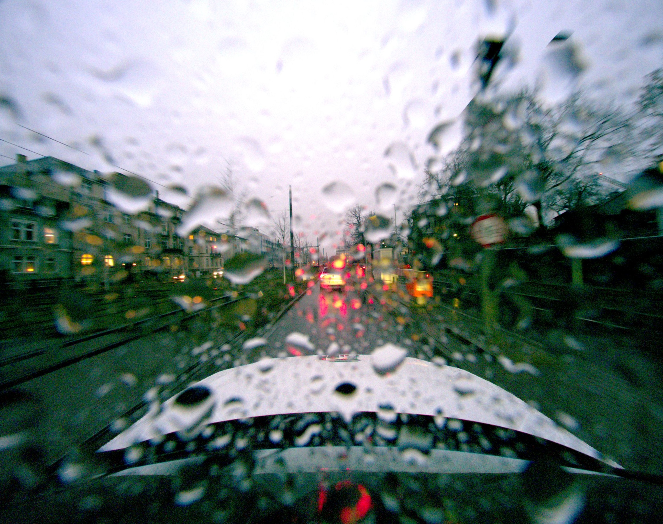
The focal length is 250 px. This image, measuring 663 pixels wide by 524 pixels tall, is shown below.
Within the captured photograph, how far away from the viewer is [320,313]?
1417 cm

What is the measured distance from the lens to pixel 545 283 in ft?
44.1

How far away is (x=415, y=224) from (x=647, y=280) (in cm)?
1109

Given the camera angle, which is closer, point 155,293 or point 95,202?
point 155,293

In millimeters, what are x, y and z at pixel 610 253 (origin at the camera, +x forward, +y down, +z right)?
(10305, -267, 11380)

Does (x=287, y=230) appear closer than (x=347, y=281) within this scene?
No

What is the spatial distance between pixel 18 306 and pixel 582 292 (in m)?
26.2

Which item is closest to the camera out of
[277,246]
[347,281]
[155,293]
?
[155,293]

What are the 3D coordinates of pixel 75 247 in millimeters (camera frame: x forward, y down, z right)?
(36097, -1921, -37970)

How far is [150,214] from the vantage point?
5047 centimetres

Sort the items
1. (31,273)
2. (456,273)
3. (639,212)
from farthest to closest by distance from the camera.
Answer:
(31,273)
(639,212)
(456,273)

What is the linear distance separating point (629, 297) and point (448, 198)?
374 inches

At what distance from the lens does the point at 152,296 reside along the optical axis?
5.98m

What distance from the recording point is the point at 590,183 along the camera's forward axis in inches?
663

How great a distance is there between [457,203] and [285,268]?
1631 cm

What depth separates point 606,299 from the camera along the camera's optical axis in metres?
8.48

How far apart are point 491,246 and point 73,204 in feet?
172

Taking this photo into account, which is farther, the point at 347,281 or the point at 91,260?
the point at 91,260

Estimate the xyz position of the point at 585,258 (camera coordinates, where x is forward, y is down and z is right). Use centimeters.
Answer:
(1134, -10, 1138)

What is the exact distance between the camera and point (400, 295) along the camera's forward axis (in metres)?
10.6

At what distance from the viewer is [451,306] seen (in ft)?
13.0

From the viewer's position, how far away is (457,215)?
3885mm

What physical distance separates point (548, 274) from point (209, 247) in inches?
3119
